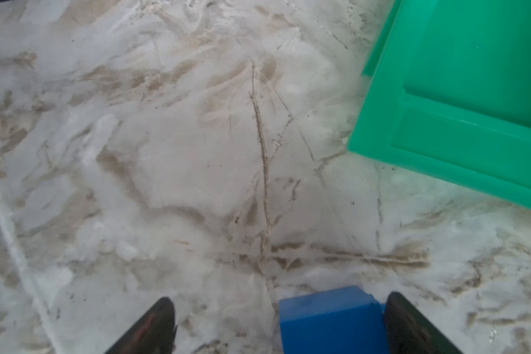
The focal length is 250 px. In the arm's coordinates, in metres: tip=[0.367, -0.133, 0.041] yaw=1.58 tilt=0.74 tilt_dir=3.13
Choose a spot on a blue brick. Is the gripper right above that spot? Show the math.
Blue brick: at (333, 333)
Spot straight below the gripper: (278, 293)
Error right in the image ~ 0.019 m
Error up in the image ~ -0.006 m
Image right, in the arm's axes = (cos(yaw), sin(yaw)) = (cos(1.58), sin(1.58)) = (-0.009, 1.000)
Image up, in the arm's axes = (-sin(yaw), cos(yaw)) = (-1.000, -0.009)
Move = error right * image right + error up * image up = 0.019 * (-0.009, 1.000) + (-0.006) * (-1.000, -0.009) = (0.006, 0.019) m
New position = tip + move = (0.367, -0.133) + (0.006, 0.019) = (0.373, -0.114) m
Length of the move = sqrt(0.006**2 + 0.019**2) = 0.01992 m
Lined up (within 0.02 m)? 0.01992 < 0.02, so yes
